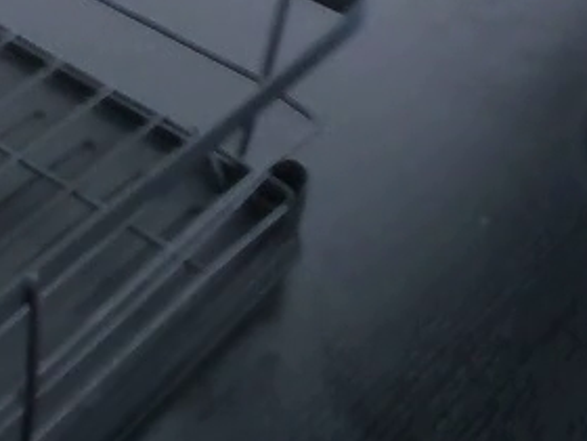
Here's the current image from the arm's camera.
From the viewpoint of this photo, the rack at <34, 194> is 22.9 in away.
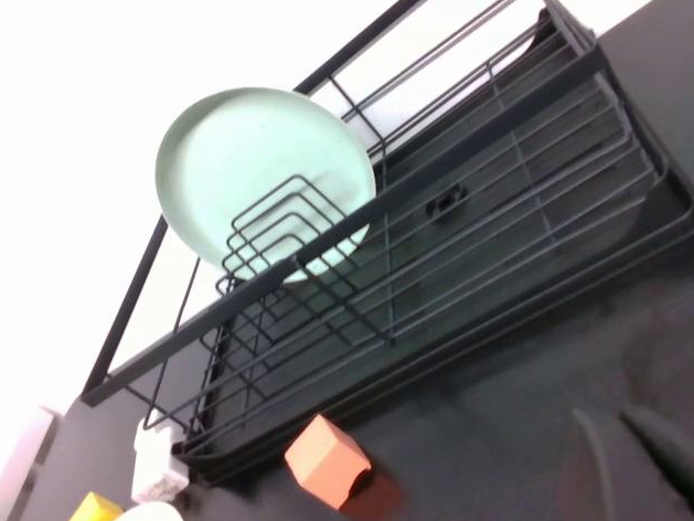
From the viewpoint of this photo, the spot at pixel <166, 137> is 22.9 in away.
